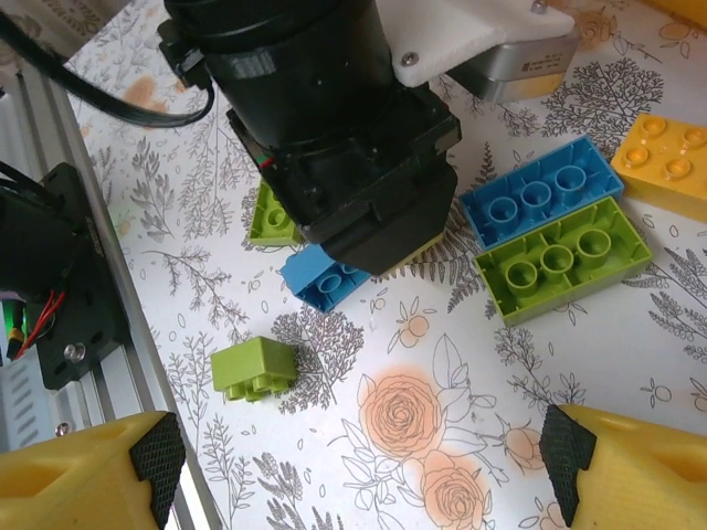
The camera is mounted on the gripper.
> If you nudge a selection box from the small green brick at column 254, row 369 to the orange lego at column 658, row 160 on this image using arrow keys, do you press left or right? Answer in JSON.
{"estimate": "right"}
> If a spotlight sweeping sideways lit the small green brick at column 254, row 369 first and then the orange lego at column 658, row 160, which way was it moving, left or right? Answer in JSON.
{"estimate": "right"}
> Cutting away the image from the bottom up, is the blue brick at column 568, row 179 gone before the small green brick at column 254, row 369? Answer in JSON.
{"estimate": "no"}
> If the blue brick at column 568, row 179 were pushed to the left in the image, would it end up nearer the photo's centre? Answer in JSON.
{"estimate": "yes"}
